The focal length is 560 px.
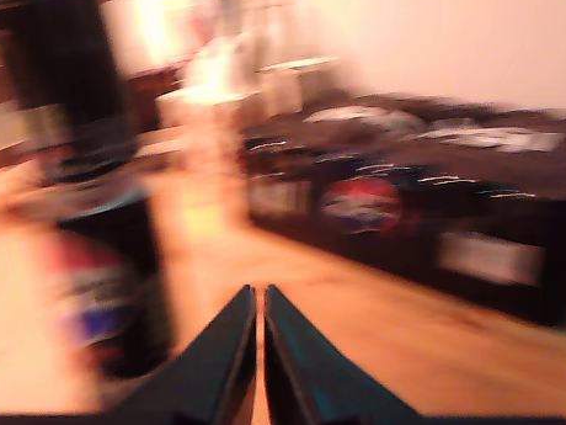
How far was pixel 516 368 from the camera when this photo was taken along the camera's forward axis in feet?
1.517

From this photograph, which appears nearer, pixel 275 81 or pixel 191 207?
pixel 191 207

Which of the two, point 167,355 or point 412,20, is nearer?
point 167,355

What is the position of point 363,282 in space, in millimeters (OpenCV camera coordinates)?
(82, 72, 580)

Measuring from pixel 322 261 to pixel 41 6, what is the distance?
447 mm

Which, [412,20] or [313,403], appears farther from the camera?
[412,20]

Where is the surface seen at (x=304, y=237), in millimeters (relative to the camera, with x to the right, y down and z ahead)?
(24, 28, 636)

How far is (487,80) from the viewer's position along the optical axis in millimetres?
722

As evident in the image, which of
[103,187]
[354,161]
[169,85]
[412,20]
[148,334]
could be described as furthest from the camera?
[169,85]

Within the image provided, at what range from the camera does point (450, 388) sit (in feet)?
1.464

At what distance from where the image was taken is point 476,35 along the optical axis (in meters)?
0.704

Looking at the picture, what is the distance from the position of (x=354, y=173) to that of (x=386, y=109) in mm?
175

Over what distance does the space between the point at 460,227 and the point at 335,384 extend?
1.484 feet

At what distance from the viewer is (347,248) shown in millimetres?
603

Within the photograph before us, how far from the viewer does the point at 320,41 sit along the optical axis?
838mm

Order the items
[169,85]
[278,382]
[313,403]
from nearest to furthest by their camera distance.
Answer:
[313,403] → [278,382] → [169,85]

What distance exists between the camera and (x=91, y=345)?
0.943 ft

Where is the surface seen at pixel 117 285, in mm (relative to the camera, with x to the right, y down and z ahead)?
(-82, 36, 273)

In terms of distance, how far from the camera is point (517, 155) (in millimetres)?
545

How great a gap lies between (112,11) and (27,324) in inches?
16.09

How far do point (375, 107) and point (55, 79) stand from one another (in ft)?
1.753

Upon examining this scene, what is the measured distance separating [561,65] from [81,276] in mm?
613

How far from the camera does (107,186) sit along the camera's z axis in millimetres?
257
